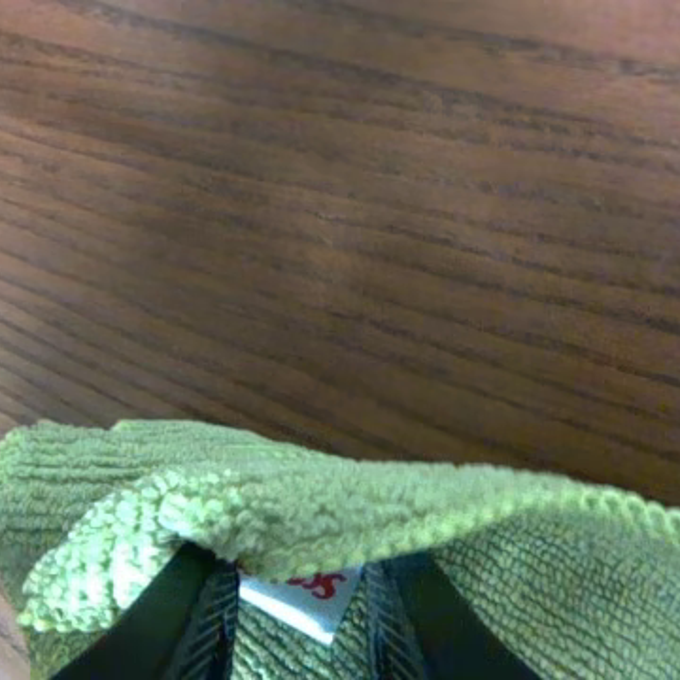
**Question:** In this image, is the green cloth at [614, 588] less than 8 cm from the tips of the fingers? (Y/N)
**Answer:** Y

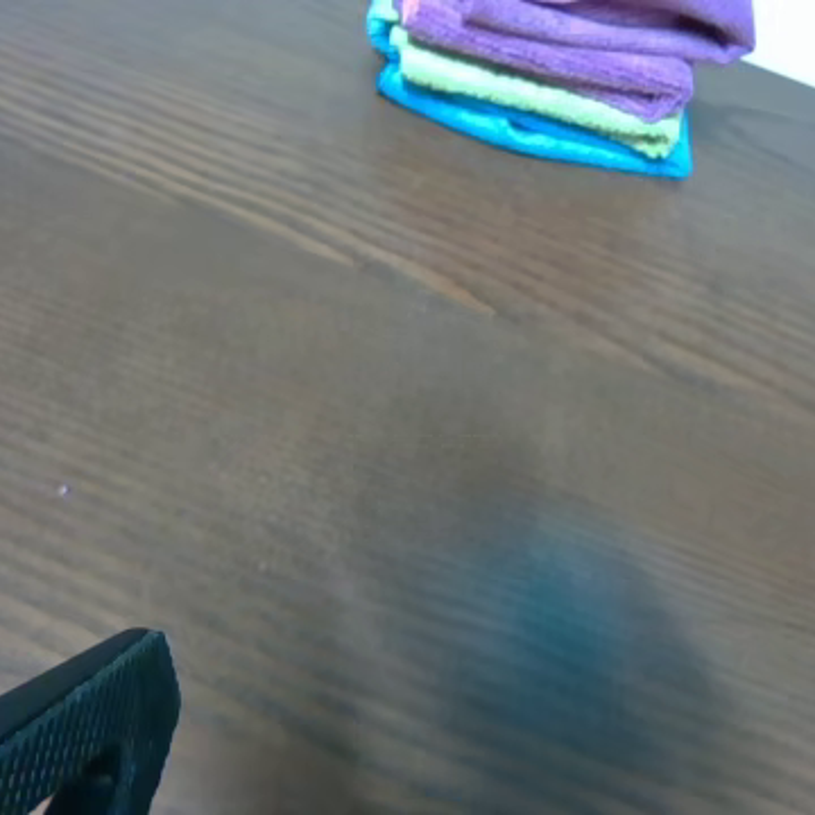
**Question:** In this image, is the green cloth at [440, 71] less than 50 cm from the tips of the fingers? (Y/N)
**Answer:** Y

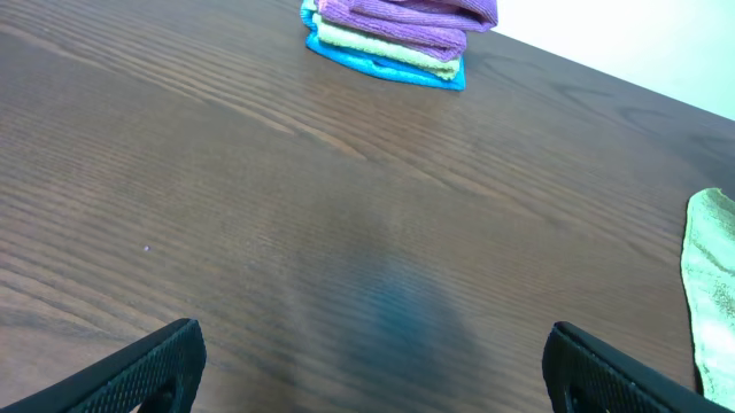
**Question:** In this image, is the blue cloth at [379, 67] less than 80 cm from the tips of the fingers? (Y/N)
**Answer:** Y

